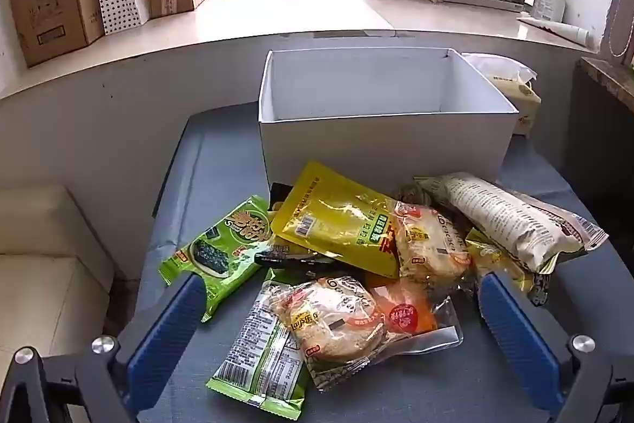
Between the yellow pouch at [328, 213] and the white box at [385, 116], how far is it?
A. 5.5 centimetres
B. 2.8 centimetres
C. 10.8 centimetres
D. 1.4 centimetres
C. 10.8 centimetres
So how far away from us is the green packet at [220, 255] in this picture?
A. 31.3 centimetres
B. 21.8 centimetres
A. 31.3 centimetres
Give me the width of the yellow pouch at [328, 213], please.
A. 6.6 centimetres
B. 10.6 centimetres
B. 10.6 centimetres
